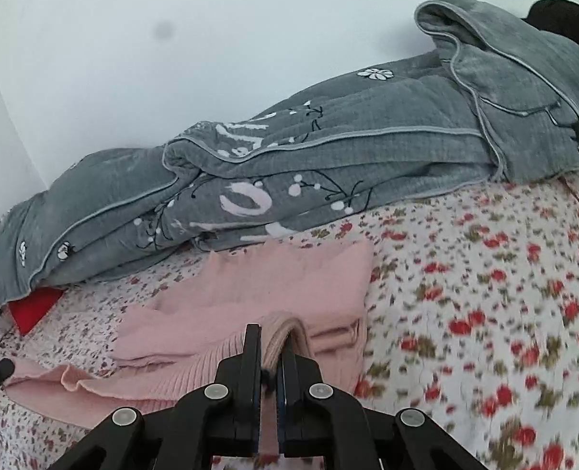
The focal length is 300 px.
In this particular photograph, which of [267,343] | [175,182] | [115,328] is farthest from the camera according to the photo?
[175,182]

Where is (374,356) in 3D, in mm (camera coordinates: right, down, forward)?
(82, 113, 256)

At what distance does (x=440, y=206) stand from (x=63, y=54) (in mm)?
1278

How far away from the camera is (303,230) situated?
53.1 cm

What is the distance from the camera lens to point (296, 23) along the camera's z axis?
2.124ft

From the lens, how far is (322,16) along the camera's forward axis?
628mm

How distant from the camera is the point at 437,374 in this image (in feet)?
0.68

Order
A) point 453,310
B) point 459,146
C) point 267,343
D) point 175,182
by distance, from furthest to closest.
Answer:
point 175,182 > point 459,146 > point 453,310 > point 267,343

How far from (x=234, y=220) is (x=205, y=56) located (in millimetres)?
535

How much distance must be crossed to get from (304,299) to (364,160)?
0.26 m

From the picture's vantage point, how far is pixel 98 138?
0.87 meters

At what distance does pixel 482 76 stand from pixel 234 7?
0.65m

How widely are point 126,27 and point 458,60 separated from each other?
926 mm

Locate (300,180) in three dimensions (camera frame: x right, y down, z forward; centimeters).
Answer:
(1.9, -9.5, 51.2)

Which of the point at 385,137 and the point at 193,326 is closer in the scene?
the point at 193,326

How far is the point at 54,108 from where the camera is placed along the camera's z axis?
81.8cm

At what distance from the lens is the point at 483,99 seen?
0.38 meters

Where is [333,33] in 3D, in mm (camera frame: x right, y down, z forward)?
(126, -538, 651)

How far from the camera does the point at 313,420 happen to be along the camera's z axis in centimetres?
6.8

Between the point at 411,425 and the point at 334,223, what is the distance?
455 millimetres

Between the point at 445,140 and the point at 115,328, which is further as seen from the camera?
the point at 115,328

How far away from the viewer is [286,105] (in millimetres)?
716
